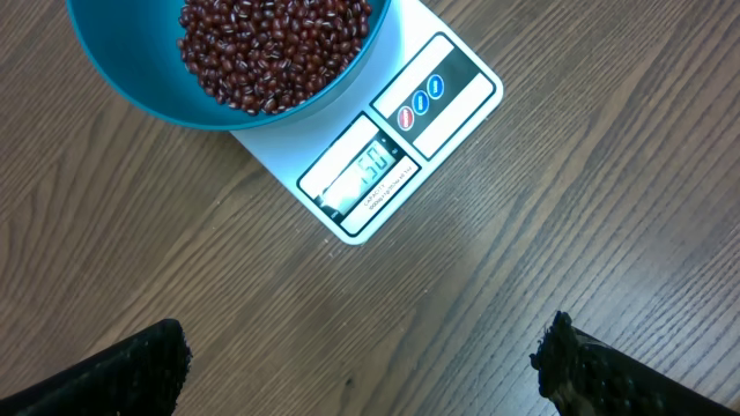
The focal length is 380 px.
- Tell me the along-axis distance from the gripper's tips to the display at (374, 162). Answer in mm. Digits only.
= 172
- which direction should the robot hand go, and how much, to face the teal bowl at (130, 30) straight on
Answer in mm.
= left by 140, then up by 71
- What's the approach distance from the fingertips to the teal bowl at (130, 30) in mm? Digits only.
= 168
